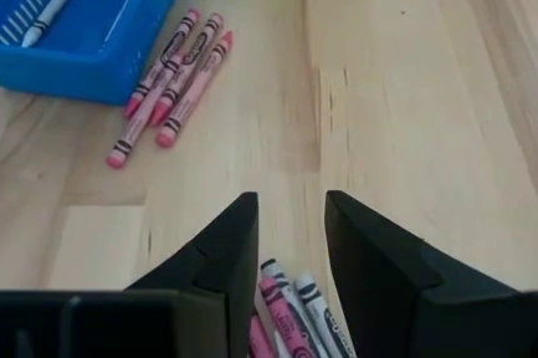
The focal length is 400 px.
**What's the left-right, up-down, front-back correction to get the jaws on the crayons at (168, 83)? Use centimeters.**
left 7 centimetres, up 0 centimetres and forward 14 centimetres

